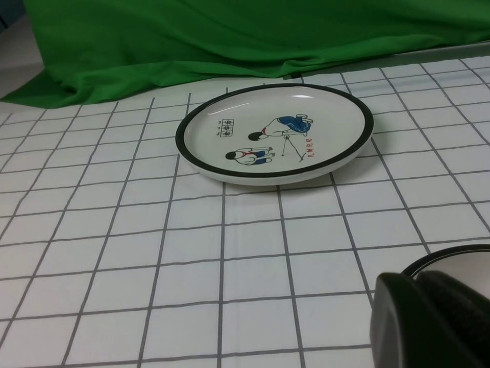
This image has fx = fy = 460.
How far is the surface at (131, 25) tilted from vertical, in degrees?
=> Around 1°.
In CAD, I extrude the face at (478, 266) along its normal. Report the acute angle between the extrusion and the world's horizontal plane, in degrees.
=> Around 24°.
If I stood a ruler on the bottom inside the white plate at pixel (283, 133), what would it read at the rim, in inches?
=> Around 0.7 inches.
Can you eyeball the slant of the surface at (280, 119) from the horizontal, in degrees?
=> Around 1°.
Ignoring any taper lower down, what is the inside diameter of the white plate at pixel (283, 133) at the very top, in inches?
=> Around 7.0 inches.
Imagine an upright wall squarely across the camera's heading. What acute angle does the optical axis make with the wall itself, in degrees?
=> Around 55°.
